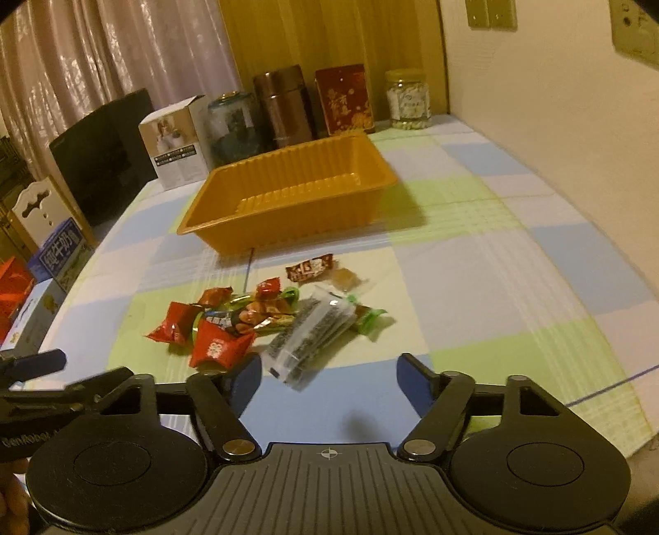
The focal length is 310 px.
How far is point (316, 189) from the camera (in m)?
0.480
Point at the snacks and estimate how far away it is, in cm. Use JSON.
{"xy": [261, 315], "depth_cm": 27.7}
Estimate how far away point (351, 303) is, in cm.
27.9
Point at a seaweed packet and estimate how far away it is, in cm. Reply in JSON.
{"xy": [309, 338], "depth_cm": 24.2}
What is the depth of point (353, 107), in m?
0.586
